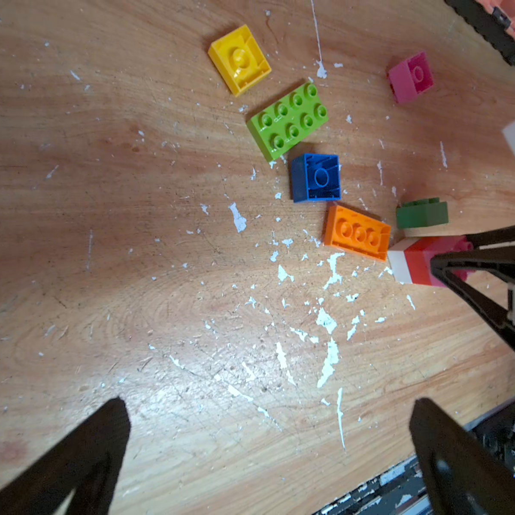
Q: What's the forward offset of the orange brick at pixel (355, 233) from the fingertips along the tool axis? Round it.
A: Approximately 16 cm.
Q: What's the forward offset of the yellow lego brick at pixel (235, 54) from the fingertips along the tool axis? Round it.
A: Approximately 17 cm.
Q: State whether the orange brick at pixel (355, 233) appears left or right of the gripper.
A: Right.
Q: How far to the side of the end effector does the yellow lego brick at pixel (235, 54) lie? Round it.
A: Left: 2 cm.
